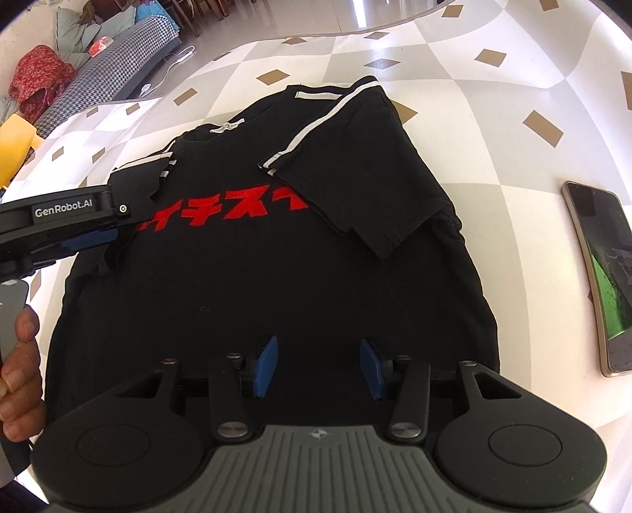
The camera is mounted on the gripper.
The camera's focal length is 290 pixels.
(1) How far does the camera sit from the spot at (377,40)? Reply in plain English.
Solution: I'd say 42.5 centimetres.
(2) What's the camera's distance to the spot at (362,209)? Reply in plain English.
Solution: That's 20.7 centimetres.
(3) Where along the depth axis is the spot at (352,256), counting from the camera? Reply in plain English.
Solution: 19.5 centimetres or so.
(4) dist the spot at (377,40) to the spot at (296,55)? Reply in plain English.
Solution: Looks like 16.1 centimetres.
(5) How far does the spot at (122,338) lie from the point of view of this shot? Reply in plain English.
Solution: I'd estimate 20.9 centimetres.
(6) Estimate the true distance between the spot at (362,209) and the spot at (419,36). Reply in plain English.
Solution: Roughly 46.3 centimetres.
(7) Find the distance between the spot at (147,208) and the camera. Reply in plain English.
Solution: The spot at (147,208) sits about 15.9 centimetres away.
(8) Estimate the distance between the camera and the spot at (419,36). Reply in plain English.
Solution: Roughly 38.9 centimetres from the viewpoint.
